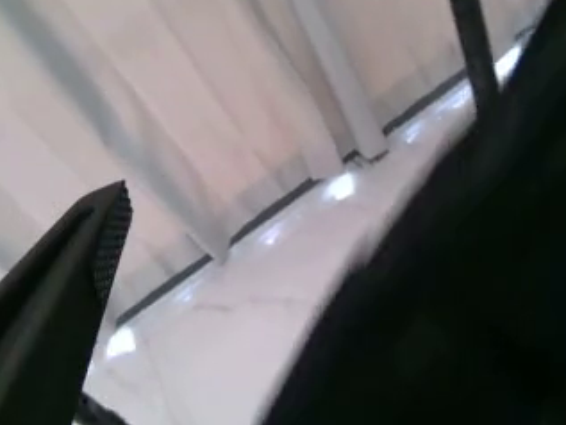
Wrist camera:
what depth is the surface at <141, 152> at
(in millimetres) 1503 millimetres.
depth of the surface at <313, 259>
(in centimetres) 156.9 centimetres.
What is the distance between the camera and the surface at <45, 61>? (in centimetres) 131.3 centimetres.
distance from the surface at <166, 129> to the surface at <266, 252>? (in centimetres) 44.0 centimetres.
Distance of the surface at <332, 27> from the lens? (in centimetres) 149.2 centimetres.
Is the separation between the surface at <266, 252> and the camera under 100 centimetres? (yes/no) No.
